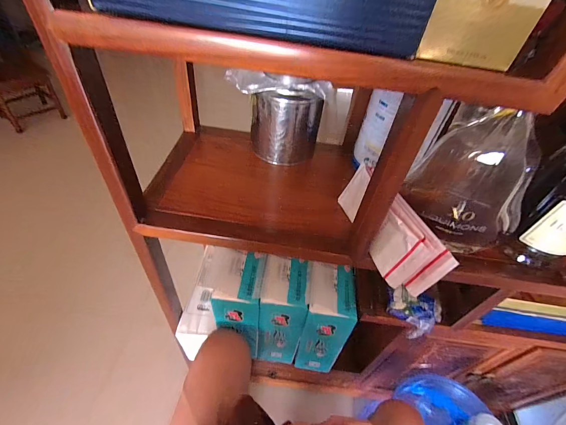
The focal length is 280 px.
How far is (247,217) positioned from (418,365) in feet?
1.688

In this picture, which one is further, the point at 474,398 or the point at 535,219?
the point at 474,398

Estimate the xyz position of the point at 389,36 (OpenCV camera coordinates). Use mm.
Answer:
(82, -135, 220)

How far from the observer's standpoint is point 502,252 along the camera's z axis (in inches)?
16.80

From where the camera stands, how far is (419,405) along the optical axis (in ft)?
2.120

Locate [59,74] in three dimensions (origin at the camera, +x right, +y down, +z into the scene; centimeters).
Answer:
(-20.0, -12.4, 25.6)

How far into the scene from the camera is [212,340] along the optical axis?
0.563 metres

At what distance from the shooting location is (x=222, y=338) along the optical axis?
1.870ft

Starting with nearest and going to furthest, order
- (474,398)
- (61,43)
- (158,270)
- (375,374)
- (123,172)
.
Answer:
(61,43)
(123,172)
(158,270)
(474,398)
(375,374)

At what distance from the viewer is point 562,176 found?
1.128ft

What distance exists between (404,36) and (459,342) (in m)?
0.568

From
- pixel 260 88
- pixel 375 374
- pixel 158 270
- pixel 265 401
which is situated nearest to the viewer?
pixel 260 88

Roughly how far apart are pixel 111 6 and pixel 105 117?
111mm

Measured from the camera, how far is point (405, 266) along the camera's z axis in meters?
0.344

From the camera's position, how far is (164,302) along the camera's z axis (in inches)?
22.29

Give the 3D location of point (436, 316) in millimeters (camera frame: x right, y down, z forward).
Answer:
(253, 172, 470)

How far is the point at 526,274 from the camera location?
1.406ft

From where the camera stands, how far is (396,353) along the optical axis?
620 millimetres

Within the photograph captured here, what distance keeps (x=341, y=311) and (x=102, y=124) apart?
438 millimetres

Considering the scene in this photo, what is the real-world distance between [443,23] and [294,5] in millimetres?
111

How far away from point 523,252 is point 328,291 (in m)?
0.299

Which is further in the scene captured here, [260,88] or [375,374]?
[375,374]

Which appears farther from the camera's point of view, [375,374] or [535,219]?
[375,374]
